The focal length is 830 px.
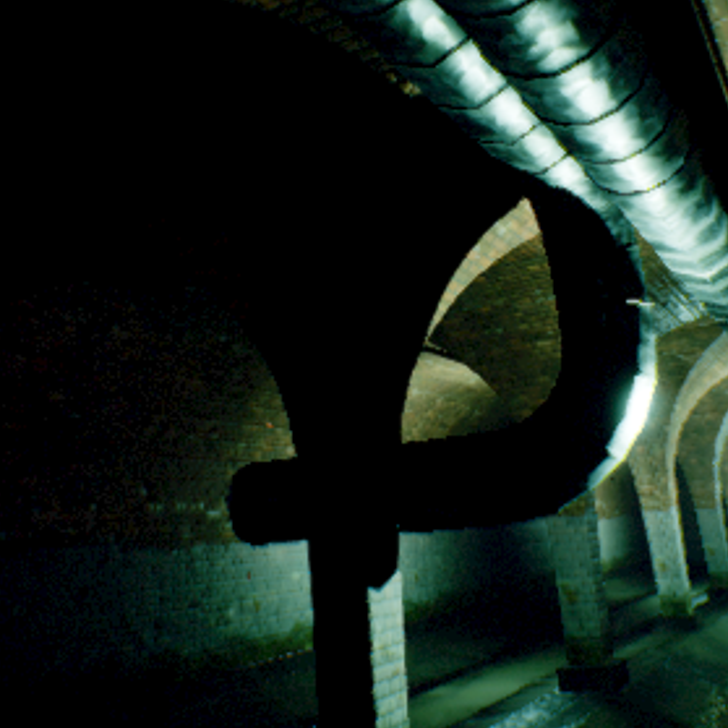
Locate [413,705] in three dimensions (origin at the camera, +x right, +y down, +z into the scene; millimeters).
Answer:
(693, 4574, 12316)

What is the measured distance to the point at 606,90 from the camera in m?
3.34

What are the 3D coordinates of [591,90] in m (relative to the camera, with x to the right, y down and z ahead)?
(0.94, -1.15, 3.31)

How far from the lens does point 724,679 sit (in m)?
11.2

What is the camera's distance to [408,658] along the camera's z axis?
1488cm

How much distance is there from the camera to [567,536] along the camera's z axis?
998 cm

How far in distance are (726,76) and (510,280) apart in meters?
4.13

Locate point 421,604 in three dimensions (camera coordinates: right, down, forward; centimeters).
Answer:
(111, 443, 1682)

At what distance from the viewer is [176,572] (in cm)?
1121

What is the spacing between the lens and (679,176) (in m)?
4.42

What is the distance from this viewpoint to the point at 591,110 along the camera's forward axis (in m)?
3.47

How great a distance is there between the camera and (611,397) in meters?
5.33

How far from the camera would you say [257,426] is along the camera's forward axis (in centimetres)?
1243
